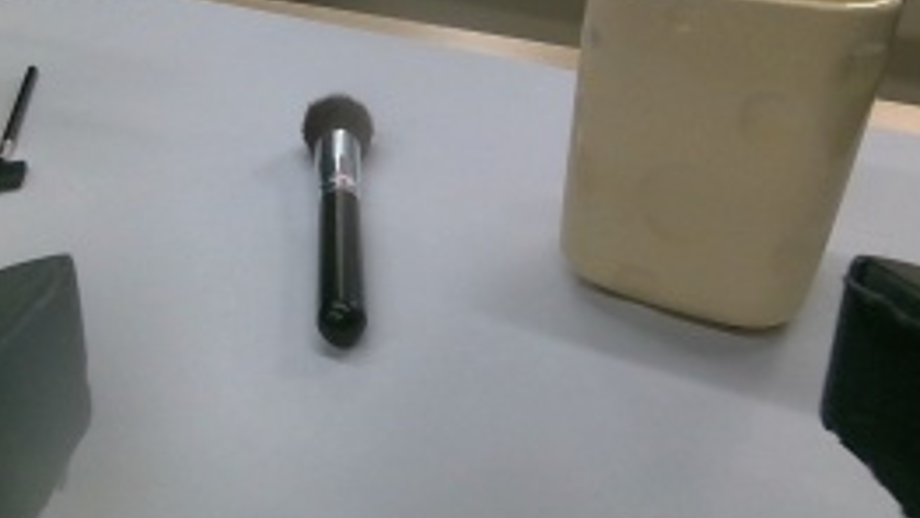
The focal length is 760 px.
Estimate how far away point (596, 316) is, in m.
0.257
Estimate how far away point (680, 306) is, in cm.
25.1
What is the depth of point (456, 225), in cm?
31.1
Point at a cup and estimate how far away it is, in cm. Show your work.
Position in the image: (736, 29)
Endpoints: (580, 82), (854, 151)
Size in the image = sqrt((854 - 580)^2 + (151 - 82)^2) = 283 px
True size: about 7.8 cm
Distance = focal length * true size / size in the image = 760 * 7.8 / 283 = 20.9 cm
